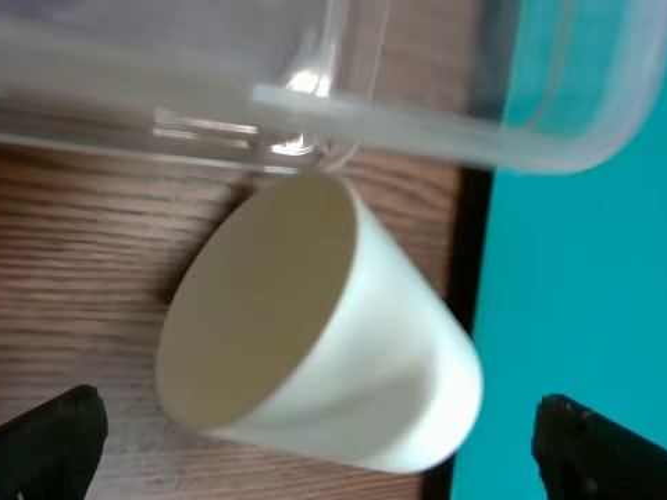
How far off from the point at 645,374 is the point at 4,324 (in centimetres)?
33.6

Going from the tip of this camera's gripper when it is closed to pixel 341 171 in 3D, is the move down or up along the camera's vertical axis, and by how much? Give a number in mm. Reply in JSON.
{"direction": "up", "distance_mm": 64}

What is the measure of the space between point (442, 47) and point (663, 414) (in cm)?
28.6

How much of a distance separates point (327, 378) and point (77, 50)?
0.116 meters

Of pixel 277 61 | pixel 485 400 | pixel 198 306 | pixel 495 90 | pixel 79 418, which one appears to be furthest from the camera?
pixel 485 400

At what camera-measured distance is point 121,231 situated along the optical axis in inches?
5.54

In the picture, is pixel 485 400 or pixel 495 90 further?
pixel 485 400

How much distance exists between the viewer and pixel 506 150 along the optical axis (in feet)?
0.671

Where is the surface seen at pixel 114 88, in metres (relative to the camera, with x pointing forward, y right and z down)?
(0.133, -0.066, -0.049)

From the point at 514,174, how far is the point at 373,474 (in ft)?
0.494

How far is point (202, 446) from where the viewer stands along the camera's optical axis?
0.164 metres

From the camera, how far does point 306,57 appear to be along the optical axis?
15.8cm

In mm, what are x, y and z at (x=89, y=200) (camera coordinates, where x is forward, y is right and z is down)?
(135, -75, -15)

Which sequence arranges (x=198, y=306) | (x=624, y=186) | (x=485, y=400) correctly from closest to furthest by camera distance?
(x=198, y=306) → (x=485, y=400) → (x=624, y=186)

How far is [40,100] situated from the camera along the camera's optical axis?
0.126 metres

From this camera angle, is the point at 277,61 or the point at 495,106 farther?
the point at 495,106

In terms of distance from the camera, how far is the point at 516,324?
225mm

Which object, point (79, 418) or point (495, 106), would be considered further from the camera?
point (495, 106)

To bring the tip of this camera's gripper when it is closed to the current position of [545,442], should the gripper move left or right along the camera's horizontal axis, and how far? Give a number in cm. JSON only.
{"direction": "right", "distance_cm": 4.7}

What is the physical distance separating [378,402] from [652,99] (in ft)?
0.792

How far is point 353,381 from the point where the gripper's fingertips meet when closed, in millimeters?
12

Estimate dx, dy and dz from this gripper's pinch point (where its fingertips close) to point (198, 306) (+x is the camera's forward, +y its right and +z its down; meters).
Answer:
(0.034, -0.035, -0.018)

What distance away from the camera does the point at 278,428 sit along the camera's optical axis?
100mm

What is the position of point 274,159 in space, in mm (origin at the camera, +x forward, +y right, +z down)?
(159, -21, -32)

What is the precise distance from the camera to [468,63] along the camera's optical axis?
190 millimetres

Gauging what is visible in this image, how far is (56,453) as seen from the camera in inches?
3.02
